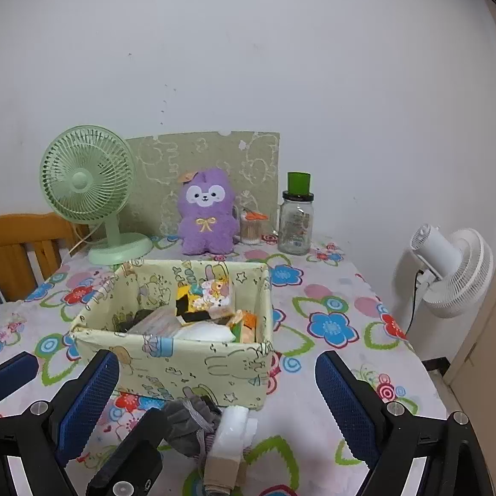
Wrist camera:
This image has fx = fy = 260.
Depth estimate for the purple plush toy at pixel <206, 214>, please. Measure in cm.
roughly 57 cm
Across, is the purple plush toy at pixel <206, 214> bigger than 23 cm? Answer yes or no.
no
need distance the purple plush toy at pixel <206, 214> to the pale yellow fabric box at pixel <175, 364>
Measure in cm.
roughly 42 cm
What's the distance from my viewpoint to the pale yellow fabric box at pixel <175, 364> in cm?
roughly 22 cm
